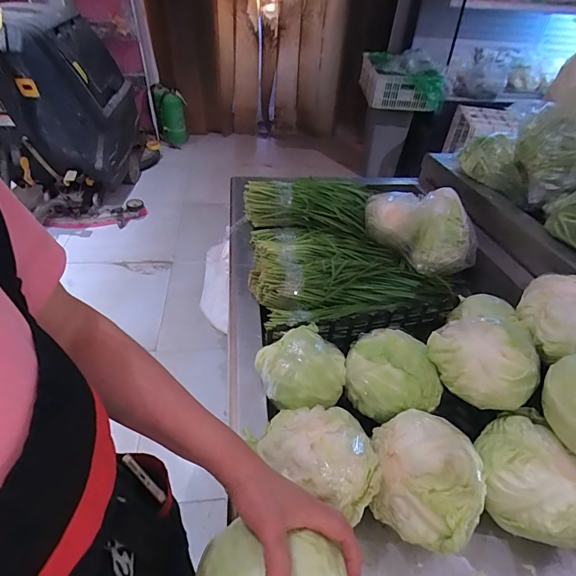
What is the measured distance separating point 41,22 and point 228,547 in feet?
7.12

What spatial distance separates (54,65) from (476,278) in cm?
189.4

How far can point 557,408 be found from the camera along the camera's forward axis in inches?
18.05

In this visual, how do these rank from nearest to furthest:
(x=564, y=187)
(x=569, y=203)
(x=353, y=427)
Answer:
(x=353, y=427) < (x=569, y=203) < (x=564, y=187)

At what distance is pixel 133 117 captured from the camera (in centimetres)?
247.1

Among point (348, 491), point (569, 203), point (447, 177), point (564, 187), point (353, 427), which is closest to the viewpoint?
point (348, 491)

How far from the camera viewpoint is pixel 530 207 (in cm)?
86.8

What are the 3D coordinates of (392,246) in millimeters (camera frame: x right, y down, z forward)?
(233, -92, 844)

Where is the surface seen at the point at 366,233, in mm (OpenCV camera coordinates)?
(179, -123, 858)

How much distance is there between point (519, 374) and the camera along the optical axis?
49.3 centimetres

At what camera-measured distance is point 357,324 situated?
0.66 meters

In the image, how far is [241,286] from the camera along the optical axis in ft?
2.52

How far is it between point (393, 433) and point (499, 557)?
221 millimetres

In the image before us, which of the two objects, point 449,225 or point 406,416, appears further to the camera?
point 449,225

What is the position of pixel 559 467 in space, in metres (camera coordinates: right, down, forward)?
(0.331, 0.219, 0.463)

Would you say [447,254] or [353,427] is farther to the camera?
[447,254]

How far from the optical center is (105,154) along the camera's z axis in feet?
6.73

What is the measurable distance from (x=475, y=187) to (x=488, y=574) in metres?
0.80

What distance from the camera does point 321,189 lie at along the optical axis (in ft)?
2.86

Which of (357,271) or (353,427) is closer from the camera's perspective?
(353,427)

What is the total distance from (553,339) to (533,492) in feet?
0.64

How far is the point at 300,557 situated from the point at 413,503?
178 millimetres

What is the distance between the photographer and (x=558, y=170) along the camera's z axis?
796 millimetres
